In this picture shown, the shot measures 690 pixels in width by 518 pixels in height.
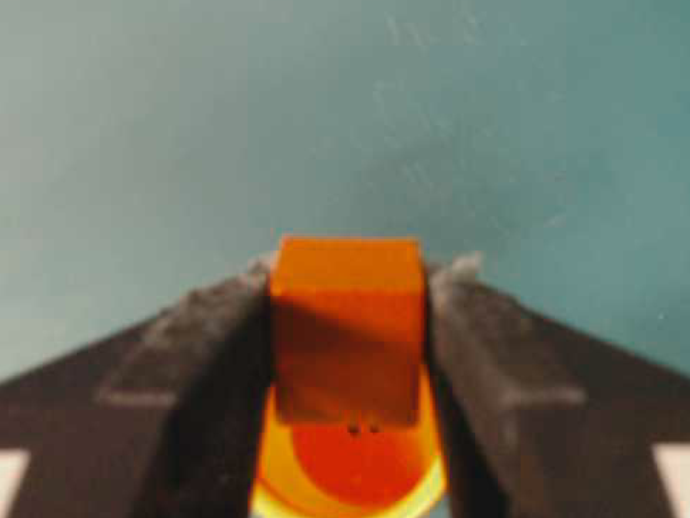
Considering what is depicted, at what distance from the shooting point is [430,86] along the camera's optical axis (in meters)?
0.289

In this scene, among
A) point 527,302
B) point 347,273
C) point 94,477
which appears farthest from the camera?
point 527,302

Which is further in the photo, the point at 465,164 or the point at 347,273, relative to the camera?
the point at 465,164

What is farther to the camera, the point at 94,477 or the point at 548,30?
the point at 548,30

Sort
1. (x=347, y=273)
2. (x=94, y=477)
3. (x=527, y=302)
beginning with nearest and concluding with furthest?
(x=94, y=477)
(x=347, y=273)
(x=527, y=302)

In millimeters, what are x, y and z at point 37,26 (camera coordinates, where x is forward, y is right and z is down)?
(314, -105, -79)

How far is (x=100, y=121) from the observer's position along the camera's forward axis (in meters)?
0.302

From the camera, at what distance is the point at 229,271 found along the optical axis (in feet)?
0.930

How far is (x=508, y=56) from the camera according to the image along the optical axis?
0.287m

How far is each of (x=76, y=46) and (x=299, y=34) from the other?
76 mm

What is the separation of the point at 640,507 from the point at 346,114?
0.743 feet

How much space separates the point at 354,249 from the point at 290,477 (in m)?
0.099

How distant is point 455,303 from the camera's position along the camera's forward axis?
126mm

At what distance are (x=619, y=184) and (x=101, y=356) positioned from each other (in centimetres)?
20.4

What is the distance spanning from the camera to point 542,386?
93 millimetres

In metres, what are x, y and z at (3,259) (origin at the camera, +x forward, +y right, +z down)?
(0.295, -0.108, 0.000)

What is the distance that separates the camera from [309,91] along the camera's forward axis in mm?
294

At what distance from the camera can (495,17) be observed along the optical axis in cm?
29.1

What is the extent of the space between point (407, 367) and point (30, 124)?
0.202 metres

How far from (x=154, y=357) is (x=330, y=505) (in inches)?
5.42

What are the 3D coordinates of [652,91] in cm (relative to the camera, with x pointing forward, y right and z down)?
(27.8, 9.3, -5.1)

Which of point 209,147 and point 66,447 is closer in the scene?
point 66,447

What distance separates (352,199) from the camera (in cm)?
28.3
